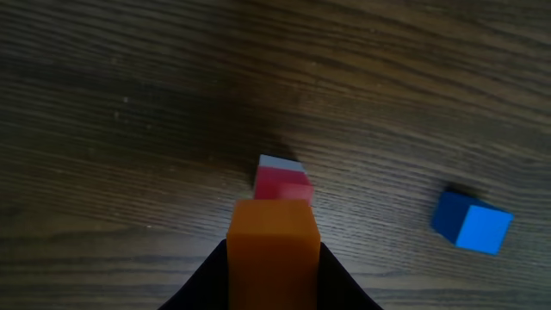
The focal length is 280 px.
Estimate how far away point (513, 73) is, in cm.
17.0
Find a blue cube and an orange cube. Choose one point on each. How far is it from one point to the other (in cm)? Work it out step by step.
Blue cube: at (469, 220), depth ≈ 15.7 cm
Orange cube: at (274, 240), depth ≈ 7.7 cm
Gap in the image plane ≈ 11.3 cm
Depth gap = 15.7 - 7.7 = 8.0 cm
Straight-line distance = sqrt(gap in the image plane^2 + depth gap^2) = sqrt(11.3^2 + 8.0^2) = 13.8 cm
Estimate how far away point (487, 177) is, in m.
0.180
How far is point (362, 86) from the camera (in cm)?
16.9
